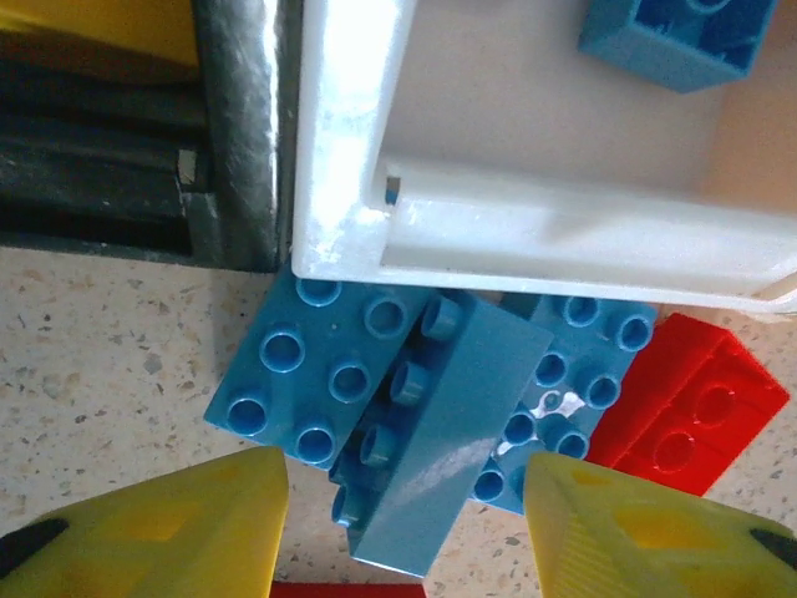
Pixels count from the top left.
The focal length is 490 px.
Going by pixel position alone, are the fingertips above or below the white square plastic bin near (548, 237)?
The fingertips appear below the white square plastic bin near (548, 237) in the shot.
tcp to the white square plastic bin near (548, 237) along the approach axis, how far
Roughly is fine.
Roughly 16 mm.
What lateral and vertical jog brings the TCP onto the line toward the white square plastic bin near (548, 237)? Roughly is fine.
Move 26 mm to the right and 43 mm up.
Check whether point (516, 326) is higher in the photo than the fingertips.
Yes.
